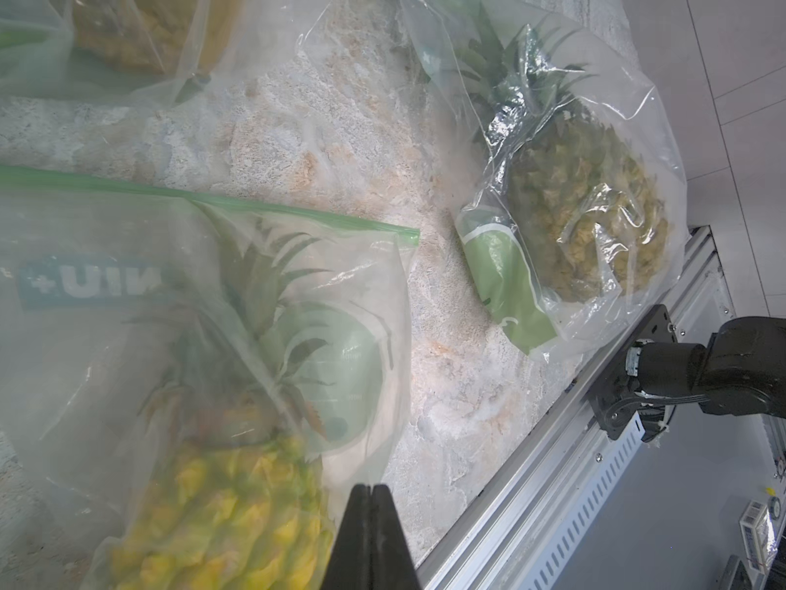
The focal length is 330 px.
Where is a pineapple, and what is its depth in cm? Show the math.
Pixel: (582, 203)
Edges: (495, 175), (609, 125)
Size in the image = √((609 − 495)² + (175 − 125)²) = 124 px
True size ≈ 9.1 cm
Distance from the camera = focal length × true size / size in the image = 330 × 9.1 / 124 = 24.2 cm
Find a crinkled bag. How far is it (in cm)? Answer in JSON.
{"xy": [124, 52], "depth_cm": 13.2}
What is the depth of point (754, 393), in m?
0.31
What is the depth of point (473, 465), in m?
0.31
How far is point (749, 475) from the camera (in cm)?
57.3
